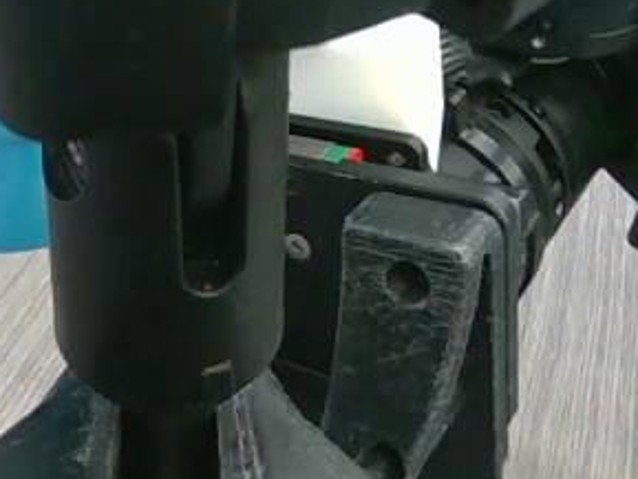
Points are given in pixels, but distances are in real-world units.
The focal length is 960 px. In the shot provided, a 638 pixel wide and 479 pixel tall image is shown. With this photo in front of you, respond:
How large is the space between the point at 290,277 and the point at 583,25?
0.290ft

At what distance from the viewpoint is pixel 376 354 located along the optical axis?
161 millimetres

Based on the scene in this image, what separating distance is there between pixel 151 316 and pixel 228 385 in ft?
0.044

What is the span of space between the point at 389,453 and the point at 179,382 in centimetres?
8.3

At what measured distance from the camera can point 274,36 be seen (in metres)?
0.064

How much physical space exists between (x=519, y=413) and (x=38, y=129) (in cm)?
37.7

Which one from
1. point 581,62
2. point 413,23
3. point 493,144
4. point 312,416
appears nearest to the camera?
point 413,23

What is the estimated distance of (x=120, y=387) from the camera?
9.1 centimetres

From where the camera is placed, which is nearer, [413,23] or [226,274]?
[226,274]

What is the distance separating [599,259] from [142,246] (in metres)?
0.450

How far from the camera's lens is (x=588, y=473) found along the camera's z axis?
401mm

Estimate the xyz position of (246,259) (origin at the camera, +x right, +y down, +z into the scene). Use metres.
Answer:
(-0.007, 0.002, 0.082)

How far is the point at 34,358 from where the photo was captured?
397 mm

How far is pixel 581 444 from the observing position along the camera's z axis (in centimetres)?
41.1

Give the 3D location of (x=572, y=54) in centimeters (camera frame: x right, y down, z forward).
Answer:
(5.5, -4.1, 22.2)

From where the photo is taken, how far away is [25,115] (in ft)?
0.204

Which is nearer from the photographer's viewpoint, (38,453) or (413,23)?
(38,453)

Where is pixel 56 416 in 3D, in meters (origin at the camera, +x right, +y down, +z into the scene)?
(-0.029, 0.020, 0.103)

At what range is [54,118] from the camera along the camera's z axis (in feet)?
0.204

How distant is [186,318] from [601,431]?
14.37 inches

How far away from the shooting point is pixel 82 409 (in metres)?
0.105

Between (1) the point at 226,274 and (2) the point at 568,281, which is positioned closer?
(1) the point at 226,274

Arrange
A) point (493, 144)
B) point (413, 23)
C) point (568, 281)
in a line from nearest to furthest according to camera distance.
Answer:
point (413, 23) < point (493, 144) < point (568, 281)
